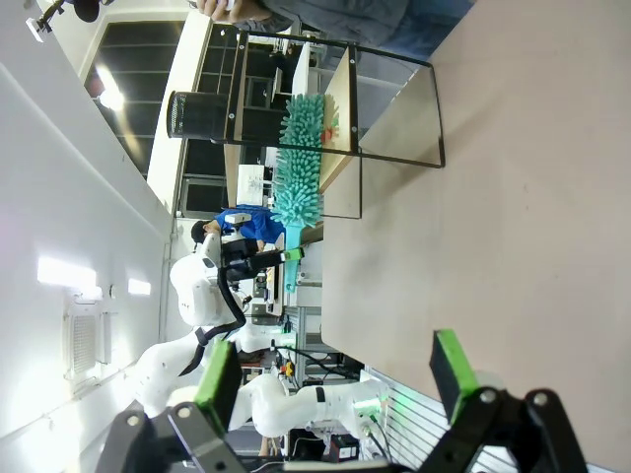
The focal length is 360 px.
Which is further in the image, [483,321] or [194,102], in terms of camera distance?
[194,102]

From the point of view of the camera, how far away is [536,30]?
0.306 m

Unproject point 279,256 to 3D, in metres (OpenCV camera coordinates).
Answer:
(-0.077, 0.026, 0.739)

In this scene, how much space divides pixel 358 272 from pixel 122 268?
3.379 metres

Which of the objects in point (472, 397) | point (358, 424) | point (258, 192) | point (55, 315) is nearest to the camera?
point (472, 397)

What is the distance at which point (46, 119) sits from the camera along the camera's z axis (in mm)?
1798

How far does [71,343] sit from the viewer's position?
2313 millimetres

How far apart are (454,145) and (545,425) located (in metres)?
0.502

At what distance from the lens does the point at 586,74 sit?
9.78 inches

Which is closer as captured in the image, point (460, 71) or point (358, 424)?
point (460, 71)

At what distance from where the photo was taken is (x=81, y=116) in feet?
7.364

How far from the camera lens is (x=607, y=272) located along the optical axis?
0.780 ft

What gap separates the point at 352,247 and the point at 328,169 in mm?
390

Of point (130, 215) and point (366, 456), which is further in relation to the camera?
point (130, 215)

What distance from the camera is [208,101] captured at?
0.587 metres

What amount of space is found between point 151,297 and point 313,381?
3037 mm

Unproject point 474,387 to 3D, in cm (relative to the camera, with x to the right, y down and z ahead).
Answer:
(4.8, 4.4, 9.4)

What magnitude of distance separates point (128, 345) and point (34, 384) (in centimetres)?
192.7

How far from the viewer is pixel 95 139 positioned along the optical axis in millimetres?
2557

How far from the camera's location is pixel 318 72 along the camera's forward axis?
6.694ft

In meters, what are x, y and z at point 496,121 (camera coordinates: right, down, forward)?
(0.235, -0.160, 0.402)

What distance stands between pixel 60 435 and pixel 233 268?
254.2cm

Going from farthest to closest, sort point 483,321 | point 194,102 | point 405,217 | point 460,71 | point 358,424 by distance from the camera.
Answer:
1. point 358,424
2. point 405,217
3. point 194,102
4. point 460,71
5. point 483,321
